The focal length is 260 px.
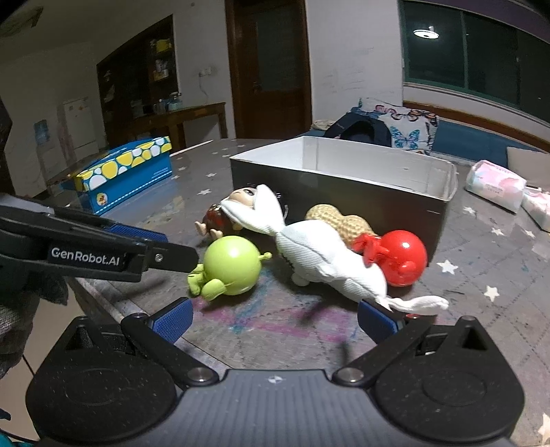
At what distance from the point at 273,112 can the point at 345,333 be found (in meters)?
2.68

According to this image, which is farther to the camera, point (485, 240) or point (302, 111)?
point (302, 111)

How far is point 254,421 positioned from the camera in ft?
0.14

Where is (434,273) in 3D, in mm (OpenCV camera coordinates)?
(162, 37, 222)

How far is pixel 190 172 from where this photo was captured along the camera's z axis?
56.0 centimetres

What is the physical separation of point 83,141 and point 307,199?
4552mm

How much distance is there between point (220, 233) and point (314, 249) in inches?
4.24

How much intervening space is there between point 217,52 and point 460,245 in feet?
9.46

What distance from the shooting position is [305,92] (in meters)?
2.02

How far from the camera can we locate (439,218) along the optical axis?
0.20 metres

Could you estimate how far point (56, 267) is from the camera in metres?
0.08

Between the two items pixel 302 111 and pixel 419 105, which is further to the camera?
pixel 302 111

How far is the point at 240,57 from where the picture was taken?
2.14 m

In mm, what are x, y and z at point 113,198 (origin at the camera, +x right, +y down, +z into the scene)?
(-313, -76, 422)

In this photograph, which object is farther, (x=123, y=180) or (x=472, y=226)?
(x=123, y=180)

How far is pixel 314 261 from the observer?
19.9 centimetres

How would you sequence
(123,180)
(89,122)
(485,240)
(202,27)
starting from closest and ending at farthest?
(485,240)
(123,180)
(202,27)
(89,122)

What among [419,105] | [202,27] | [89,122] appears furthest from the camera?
[89,122]

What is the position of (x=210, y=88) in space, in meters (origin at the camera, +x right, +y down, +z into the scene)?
(-0.712, -1.667, 2.435)

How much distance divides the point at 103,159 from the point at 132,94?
4034 mm

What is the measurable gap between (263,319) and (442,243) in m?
0.23

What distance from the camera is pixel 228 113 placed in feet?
8.24

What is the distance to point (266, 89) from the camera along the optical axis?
239.6 cm
